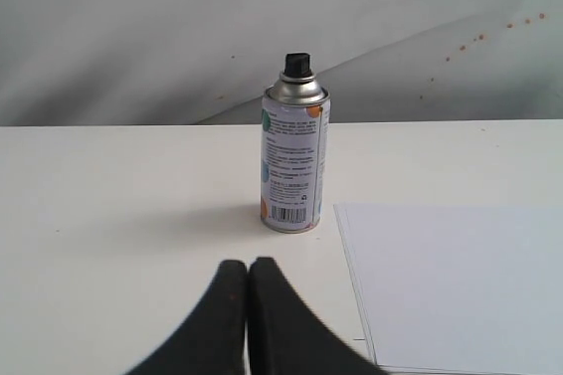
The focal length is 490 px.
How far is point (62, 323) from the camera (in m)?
0.373
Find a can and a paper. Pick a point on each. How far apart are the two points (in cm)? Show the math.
Can: at (293, 156), depth ≈ 43.6 cm
Paper: at (464, 284), depth ≈ 40.1 cm
Offset across the image ≈ 17.1 cm
Depth offset = 43.6 - 40.1 = 3.5 cm
Straight-line distance = √(offset across the image² + depth offset²) = √(17.1² + 3.5²) = 17.5 cm
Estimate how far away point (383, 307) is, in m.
0.379
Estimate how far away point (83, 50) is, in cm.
73.7
